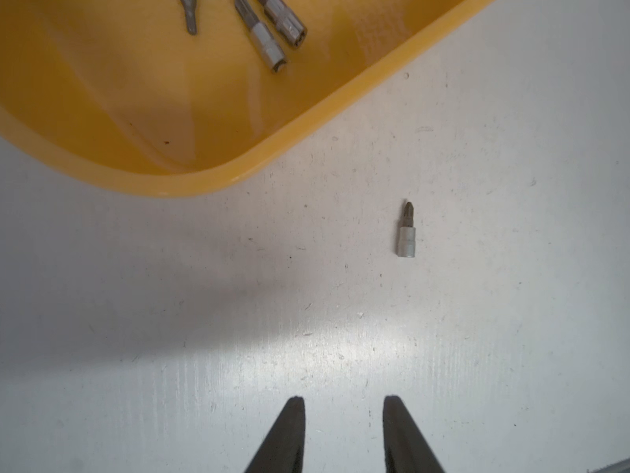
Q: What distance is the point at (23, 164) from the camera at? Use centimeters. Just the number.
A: 12.4
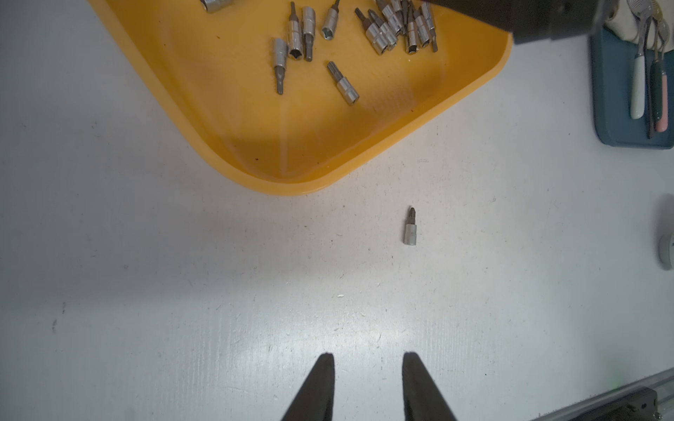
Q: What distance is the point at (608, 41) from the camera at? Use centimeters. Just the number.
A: 33.9
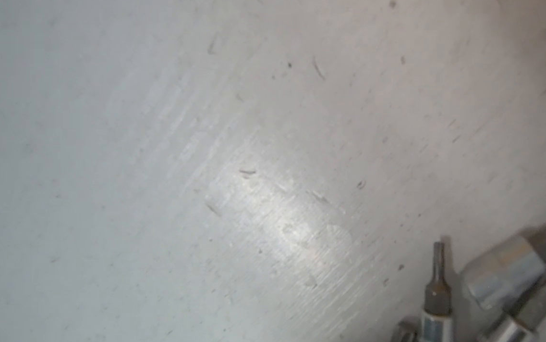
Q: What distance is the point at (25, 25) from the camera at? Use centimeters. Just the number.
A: 10.7
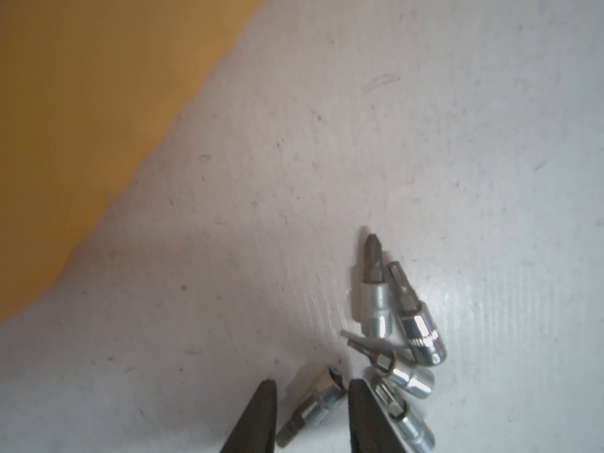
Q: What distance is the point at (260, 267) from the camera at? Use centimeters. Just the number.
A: 8.9
